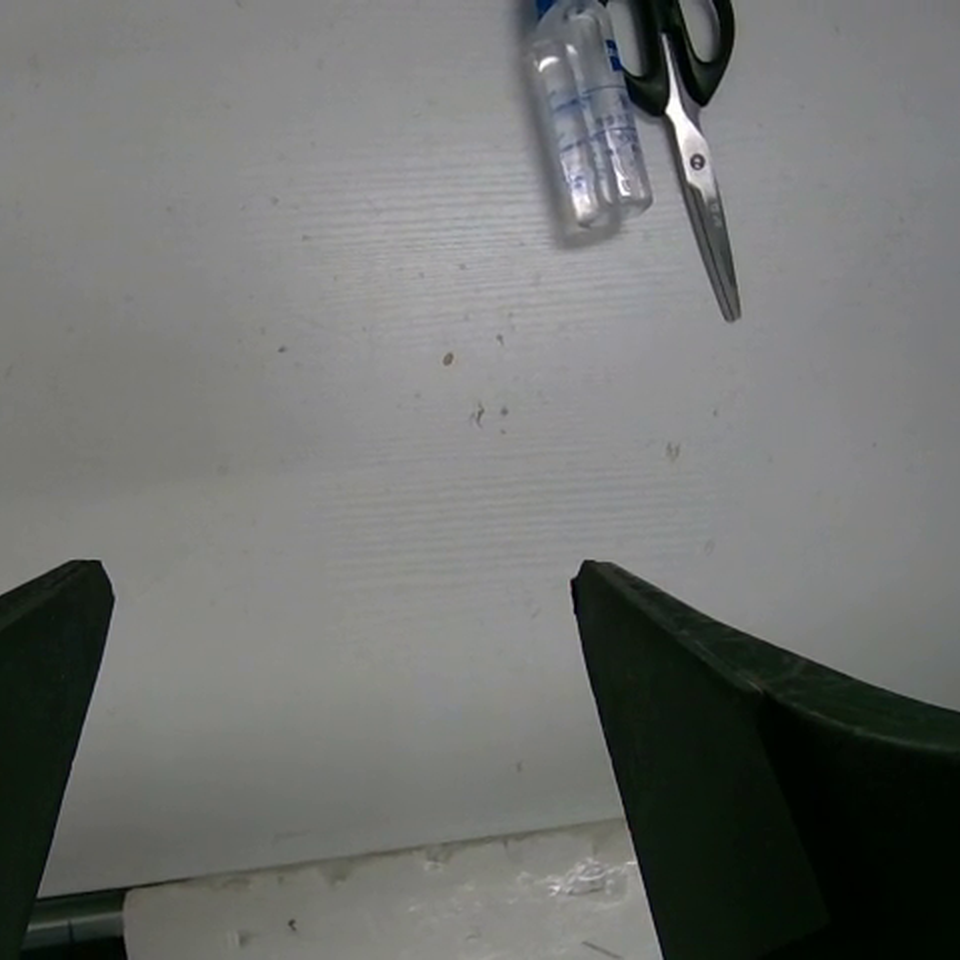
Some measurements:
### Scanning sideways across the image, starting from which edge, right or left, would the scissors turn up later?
left

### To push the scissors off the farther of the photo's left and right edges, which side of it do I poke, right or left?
right

